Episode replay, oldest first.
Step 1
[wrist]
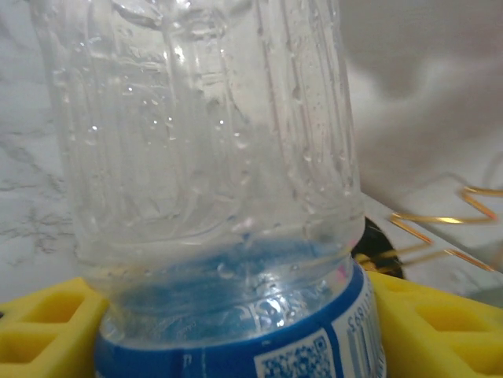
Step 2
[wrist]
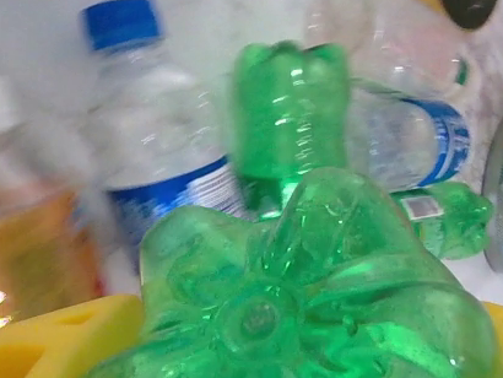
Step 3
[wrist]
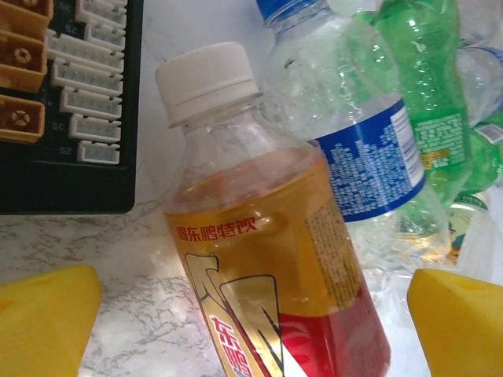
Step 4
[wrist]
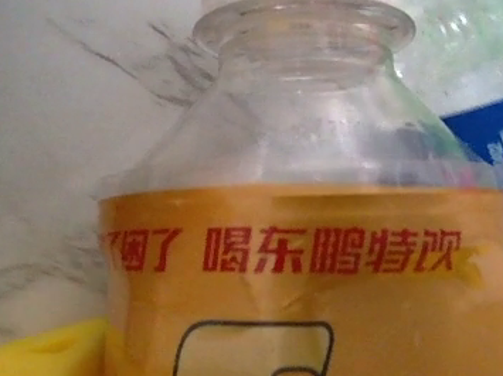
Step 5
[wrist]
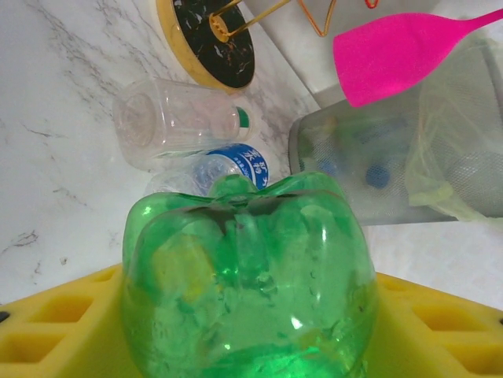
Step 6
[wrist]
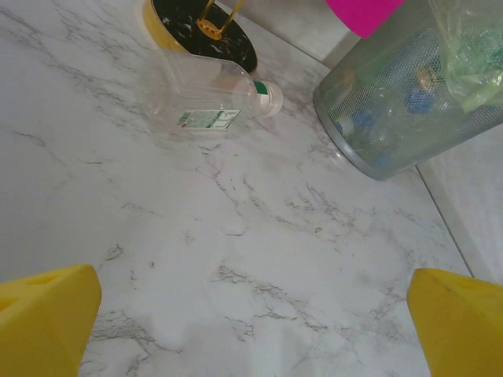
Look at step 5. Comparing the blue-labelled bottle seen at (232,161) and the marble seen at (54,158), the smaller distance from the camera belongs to the marble.
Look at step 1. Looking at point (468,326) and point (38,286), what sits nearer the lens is point (468,326).
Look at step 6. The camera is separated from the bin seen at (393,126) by 433 mm.
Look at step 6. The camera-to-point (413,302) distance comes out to 93 mm.
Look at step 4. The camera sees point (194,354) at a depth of 65 mm.
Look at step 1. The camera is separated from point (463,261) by 542 mm.
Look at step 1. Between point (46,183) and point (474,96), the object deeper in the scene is point (474,96).
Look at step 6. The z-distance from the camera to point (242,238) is 279 mm.
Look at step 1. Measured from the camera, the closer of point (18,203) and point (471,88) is point (18,203).
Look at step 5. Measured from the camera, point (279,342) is 60 mm away.
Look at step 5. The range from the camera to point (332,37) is 542 mm.
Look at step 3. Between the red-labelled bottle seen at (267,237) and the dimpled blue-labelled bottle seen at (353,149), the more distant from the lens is the dimpled blue-labelled bottle.
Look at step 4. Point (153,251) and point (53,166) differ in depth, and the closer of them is point (153,251).
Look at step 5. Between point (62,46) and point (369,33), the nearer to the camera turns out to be point (62,46).
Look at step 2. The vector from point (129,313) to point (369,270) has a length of 46 mm.
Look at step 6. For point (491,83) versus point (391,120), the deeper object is point (391,120).
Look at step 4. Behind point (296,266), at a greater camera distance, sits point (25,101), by 27 mm.
